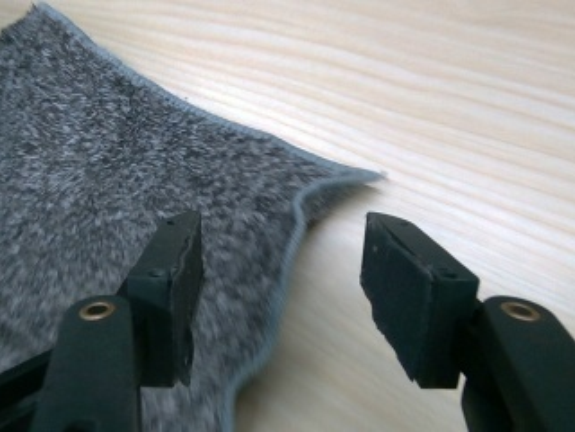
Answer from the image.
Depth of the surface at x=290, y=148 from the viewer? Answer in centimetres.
Estimated at 19.3cm.

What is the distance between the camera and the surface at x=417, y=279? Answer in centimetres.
The surface at x=417, y=279 sits about 7.8cm away.

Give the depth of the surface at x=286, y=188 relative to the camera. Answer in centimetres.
Around 18.1cm.

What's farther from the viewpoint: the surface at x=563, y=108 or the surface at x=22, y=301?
The surface at x=563, y=108 is farther.

